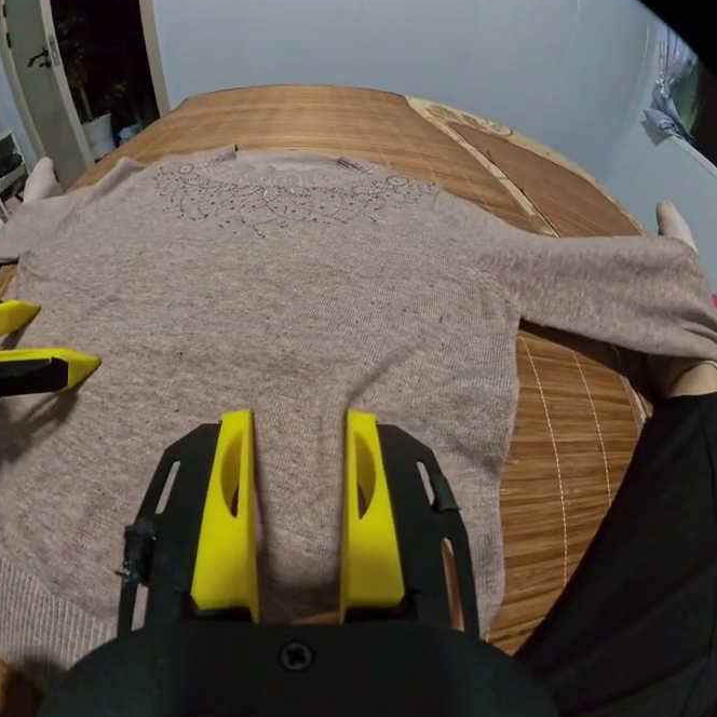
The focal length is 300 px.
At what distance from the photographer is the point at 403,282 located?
23.7 cm

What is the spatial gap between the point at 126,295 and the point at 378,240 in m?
0.21

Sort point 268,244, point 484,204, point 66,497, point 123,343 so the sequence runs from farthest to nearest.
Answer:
point 484,204, point 268,244, point 123,343, point 66,497

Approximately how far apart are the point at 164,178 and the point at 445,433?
42.8 centimetres

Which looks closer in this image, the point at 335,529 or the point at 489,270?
the point at 335,529

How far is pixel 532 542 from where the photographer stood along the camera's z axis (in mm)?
146

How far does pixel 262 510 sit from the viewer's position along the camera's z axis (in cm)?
13.0

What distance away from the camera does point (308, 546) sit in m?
0.12

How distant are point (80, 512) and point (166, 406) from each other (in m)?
0.08

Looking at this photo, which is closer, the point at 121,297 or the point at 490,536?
the point at 490,536

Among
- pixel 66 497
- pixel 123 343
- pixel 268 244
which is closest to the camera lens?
pixel 66 497

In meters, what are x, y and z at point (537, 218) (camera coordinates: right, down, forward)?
(0.262, -0.212, 0.395)

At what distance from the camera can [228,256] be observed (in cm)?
22.9

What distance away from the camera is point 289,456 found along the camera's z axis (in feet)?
0.48

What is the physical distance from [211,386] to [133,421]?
5.3 centimetres

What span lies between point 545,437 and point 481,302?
4.45 inches

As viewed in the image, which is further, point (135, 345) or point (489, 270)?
point (489, 270)

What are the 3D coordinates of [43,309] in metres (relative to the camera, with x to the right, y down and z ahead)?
(-0.272, -0.065, 0.177)

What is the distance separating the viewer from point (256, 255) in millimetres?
233

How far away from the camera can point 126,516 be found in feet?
0.36

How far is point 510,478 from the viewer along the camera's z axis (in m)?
0.17

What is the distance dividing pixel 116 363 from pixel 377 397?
0.17 meters

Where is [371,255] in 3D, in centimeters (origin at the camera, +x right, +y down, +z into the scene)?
(1.3, -8.5, 25.1)
